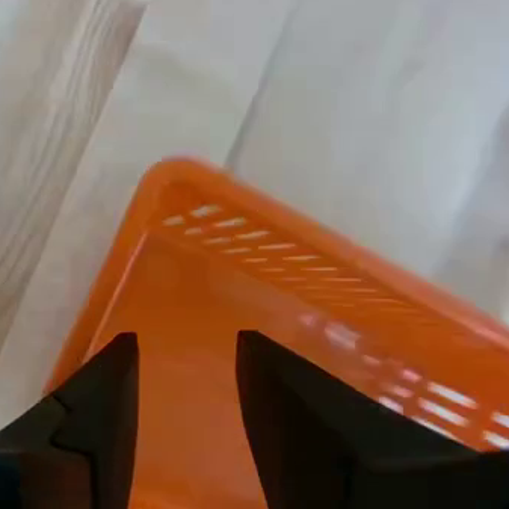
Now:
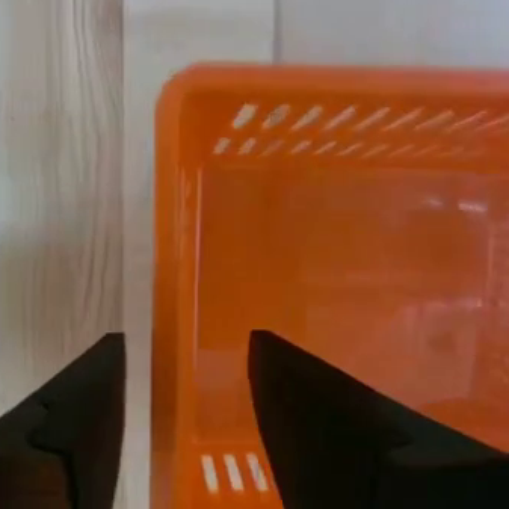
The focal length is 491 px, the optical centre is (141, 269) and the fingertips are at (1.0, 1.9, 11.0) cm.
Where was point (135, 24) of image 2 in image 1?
[140, 56]
